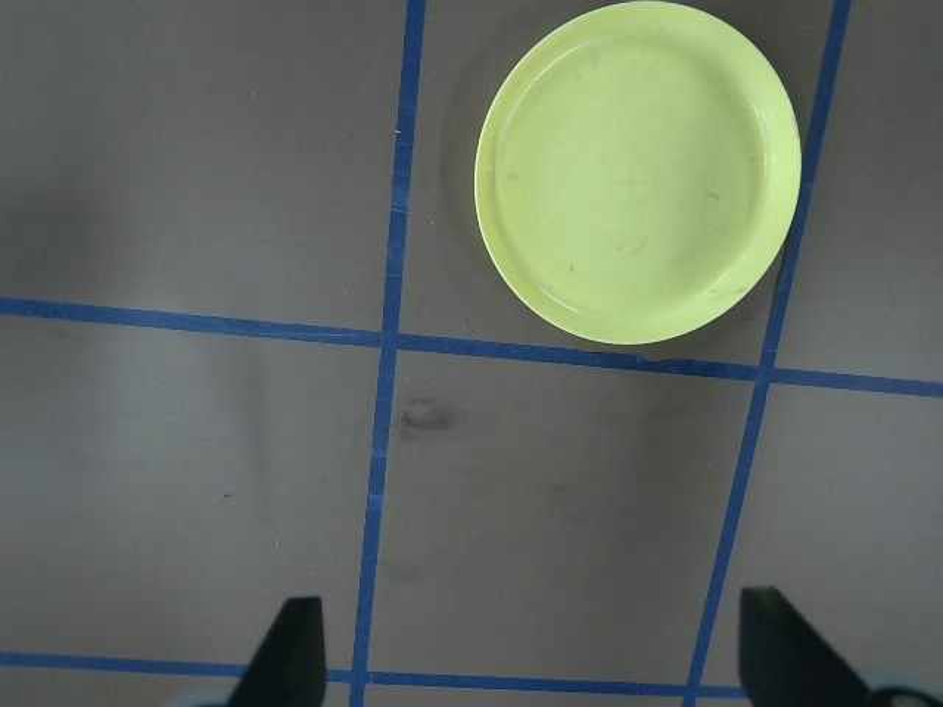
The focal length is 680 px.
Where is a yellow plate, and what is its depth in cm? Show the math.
Location: (638, 168)
Opposite edges: (475, 173), (800, 173)
Size in pixels = 800 - 475 = 325 px
True size ≈ 18.5 cm
Distance = focal length × true size / size in pixels = 680 × 18.5 / 325 = 38.7 cm
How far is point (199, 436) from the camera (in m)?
0.42
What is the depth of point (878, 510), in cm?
46.4
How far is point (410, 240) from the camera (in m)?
0.40
